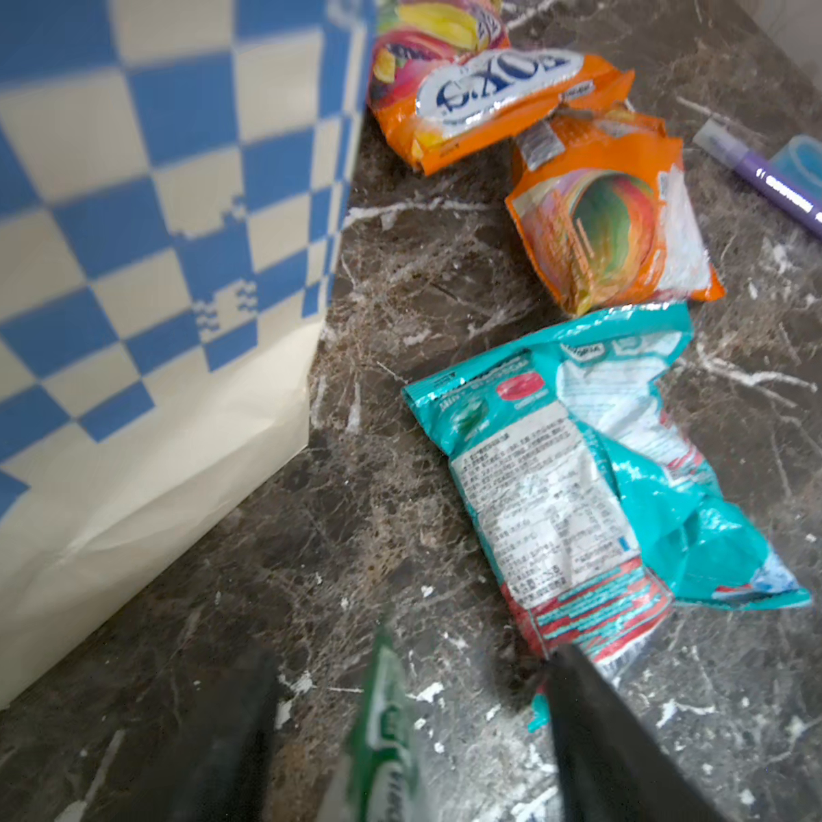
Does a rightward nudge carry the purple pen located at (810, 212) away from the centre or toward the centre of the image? Away from the centre
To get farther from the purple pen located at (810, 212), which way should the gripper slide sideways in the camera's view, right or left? Left
